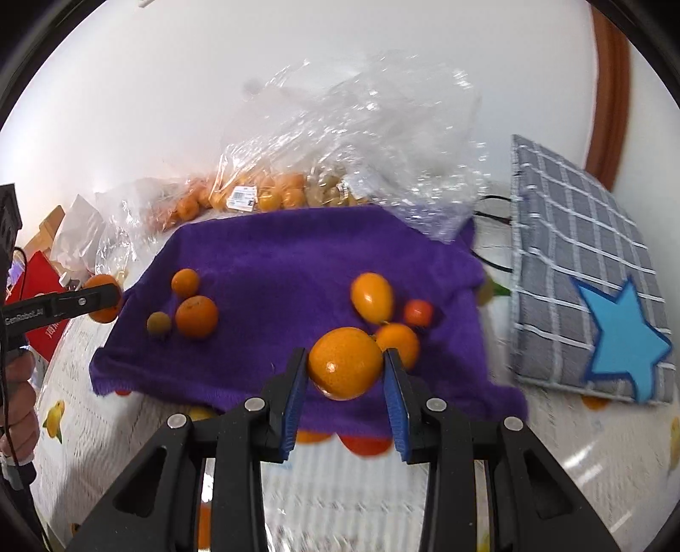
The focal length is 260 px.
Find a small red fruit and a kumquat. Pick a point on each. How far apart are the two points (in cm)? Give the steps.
Small red fruit: pixel (417, 312), depth ≈ 18.7 cm
Kumquat: pixel (373, 297), depth ≈ 19.4 cm
Gap across the image ≈ 3.4 cm
Depth gap = 19.4 - 18.7 = 0.7 cm
Total distance = sqrt(gap across the image^2 + depth gap^2) = sqrt(3.4^2 + 0.7^2) = 3.5 cm
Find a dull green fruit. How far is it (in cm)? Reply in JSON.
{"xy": [158, 323], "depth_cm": 20.6}
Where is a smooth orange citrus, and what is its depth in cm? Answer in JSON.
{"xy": [345, 363], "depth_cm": 10.3}
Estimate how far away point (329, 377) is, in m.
0.103
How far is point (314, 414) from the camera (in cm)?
13.8
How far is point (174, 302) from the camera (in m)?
0.247
